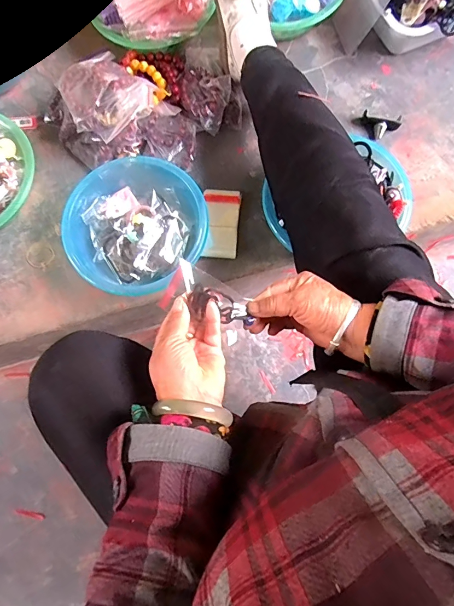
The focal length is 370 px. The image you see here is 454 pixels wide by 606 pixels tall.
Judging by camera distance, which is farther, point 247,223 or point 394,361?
point 247,223

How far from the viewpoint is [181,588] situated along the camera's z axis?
266 mm

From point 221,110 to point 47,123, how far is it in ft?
1.085

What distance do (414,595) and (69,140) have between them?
2.523ft

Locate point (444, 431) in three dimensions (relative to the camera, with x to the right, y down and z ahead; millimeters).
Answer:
(122, 72, 210)

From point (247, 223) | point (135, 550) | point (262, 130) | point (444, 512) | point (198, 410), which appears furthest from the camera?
point (247, 223)

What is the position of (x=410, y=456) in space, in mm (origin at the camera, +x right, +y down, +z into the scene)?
(98, 81, 199)

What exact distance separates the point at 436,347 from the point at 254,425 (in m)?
0.184

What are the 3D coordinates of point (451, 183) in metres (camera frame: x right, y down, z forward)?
(0.397, -0.211, 0.662)

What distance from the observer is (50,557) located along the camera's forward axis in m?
0.726

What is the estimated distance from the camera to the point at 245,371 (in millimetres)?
786

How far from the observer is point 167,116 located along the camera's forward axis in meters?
0.676

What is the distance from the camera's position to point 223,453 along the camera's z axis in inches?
13.37

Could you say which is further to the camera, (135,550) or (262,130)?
(262,130)

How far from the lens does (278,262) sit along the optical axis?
64.2cm

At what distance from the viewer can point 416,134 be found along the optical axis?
68.2 centimetres

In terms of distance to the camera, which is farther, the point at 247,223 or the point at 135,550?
the point at 247,223

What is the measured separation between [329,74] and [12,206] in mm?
628

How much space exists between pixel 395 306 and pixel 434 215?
1.277 ft

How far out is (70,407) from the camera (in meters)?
0.376

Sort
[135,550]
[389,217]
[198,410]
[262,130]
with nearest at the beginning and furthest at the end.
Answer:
[135,550]
[198,410]
[389,217]
[262,130]

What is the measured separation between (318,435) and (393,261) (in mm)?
231

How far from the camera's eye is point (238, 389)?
2.562 feet
